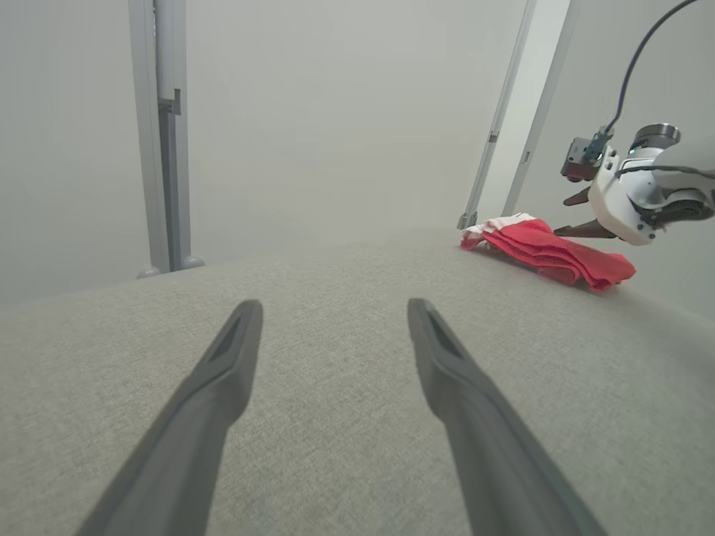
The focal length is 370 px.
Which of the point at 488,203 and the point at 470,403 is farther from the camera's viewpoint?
the point at 488,203

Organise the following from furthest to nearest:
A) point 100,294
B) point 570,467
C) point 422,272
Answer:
point 422,272 > point 100,294 > point 570,467

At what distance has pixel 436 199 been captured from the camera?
111.4 cm

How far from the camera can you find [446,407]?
0.077 m

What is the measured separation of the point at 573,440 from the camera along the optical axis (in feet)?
0.609

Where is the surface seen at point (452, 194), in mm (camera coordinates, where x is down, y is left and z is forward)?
(-227, -294, 1169)

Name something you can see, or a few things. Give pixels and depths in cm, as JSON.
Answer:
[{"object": "garment", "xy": [549, 249], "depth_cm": 41.1}, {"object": "metal frame post", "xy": [165, 134], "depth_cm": 52.1}]

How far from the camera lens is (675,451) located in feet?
0.640

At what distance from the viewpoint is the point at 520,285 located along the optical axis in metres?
0.373

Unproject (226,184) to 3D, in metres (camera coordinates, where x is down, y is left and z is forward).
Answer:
(-0.140, 0.221, 0.616)

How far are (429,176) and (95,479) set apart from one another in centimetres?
101.6

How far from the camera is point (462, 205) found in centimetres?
124.1

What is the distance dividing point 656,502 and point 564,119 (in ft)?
3.691

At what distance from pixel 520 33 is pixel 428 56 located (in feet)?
1.435

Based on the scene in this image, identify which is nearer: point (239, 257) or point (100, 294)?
point (100, 294)

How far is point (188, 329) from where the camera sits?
0.219 metres

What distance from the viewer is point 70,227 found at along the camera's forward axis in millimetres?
458

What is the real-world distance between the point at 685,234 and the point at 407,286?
87.6 centimetres
